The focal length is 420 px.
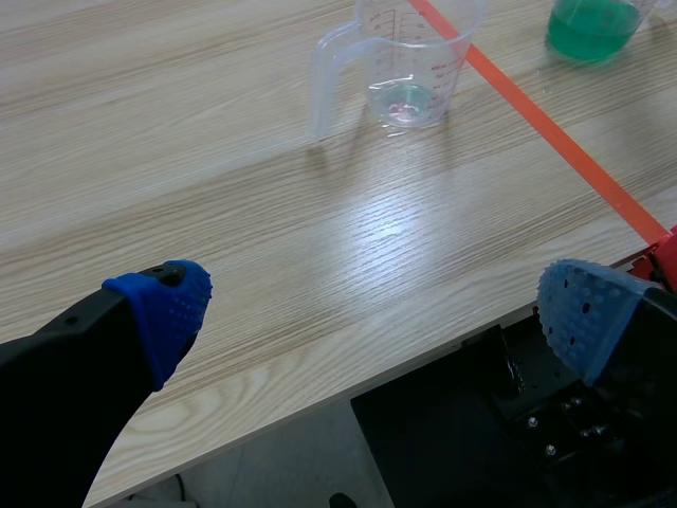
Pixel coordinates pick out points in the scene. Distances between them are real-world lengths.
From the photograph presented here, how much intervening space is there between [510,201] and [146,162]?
0.299m

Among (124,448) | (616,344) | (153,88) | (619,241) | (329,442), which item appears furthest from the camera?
(329,442)

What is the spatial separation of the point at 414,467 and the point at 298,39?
46.8cm

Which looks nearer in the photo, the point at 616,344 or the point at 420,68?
the point at 616,344

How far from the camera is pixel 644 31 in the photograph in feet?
1.348

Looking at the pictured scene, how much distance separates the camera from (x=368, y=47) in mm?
288

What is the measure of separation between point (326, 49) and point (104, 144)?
21.6 cm

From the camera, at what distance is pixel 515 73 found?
38.8cm

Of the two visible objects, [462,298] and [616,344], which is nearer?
[616,344]

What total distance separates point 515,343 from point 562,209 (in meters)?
0.220

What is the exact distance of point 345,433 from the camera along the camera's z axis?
88.0 centimetres

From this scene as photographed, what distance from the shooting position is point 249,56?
1.380ft

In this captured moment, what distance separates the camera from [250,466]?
0.855 m

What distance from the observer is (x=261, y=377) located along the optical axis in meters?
0.257

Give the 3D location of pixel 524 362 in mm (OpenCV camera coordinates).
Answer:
(206, 113, 469)

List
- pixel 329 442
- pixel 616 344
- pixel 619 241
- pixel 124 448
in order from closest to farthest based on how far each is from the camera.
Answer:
pixel 616 344
pixel 124 448
pixel 619 241
pixel 329 442

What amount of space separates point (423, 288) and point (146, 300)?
218 mm

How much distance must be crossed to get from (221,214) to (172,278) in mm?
233

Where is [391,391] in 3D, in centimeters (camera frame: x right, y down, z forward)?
(5.7, 14.8, 47.9)

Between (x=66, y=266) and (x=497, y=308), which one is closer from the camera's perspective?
(x=497, y=308)

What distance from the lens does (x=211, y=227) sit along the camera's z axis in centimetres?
31.5

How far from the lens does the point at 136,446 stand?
239mm

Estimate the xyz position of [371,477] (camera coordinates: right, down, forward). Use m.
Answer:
(0.060, 0.436, 0.838)
